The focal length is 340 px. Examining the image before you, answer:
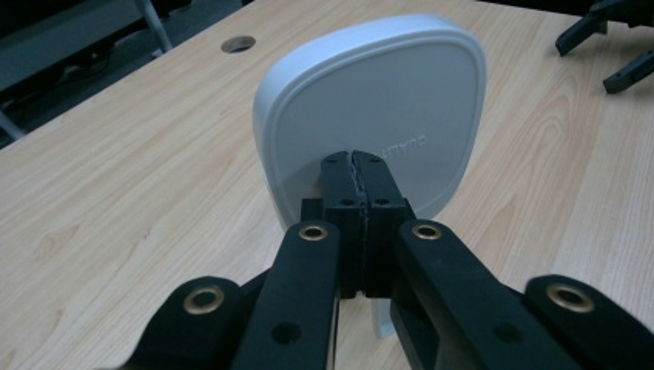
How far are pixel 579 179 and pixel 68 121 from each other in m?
0.534

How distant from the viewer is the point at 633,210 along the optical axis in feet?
0.812

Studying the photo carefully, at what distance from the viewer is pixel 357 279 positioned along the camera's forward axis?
91mm

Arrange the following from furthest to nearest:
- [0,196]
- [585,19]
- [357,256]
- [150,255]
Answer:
[585,19], [0,196], [150,255], [357,256]

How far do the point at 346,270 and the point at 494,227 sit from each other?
0.661ft

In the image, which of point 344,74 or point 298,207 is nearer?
point 344,74

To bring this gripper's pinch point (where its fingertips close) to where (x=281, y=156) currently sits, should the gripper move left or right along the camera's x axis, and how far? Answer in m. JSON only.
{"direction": "left", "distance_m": 0.024}

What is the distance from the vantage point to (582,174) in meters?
0.272

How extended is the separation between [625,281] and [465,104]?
194mm

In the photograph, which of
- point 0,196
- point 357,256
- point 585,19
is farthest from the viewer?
point 585,19

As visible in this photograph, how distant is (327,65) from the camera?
0.093 metres

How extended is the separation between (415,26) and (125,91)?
441 mm

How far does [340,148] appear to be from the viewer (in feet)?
0.374

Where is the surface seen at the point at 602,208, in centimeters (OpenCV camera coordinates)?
(20.8, 1.8, 25.1)

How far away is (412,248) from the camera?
0.071 metres

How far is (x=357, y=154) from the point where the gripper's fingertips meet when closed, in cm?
1.3

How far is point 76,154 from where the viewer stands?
354 mm

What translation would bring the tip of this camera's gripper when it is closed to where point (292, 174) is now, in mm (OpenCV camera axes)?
(-21, -5, 0)

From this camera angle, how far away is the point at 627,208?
24.9 centimetres

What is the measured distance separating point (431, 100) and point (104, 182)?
32.8cm

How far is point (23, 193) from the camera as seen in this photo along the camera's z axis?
0.325 metres

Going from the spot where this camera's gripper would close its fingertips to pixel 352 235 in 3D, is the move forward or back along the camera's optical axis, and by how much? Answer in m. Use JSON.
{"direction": "back", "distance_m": 0.025}

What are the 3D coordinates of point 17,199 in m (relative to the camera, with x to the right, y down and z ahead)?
(-0.297, 0.014, 0.319)

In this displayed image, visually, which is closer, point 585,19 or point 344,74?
point 344,74

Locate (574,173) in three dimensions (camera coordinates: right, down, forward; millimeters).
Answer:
(204, -10, 274)

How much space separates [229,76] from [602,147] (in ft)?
1.320
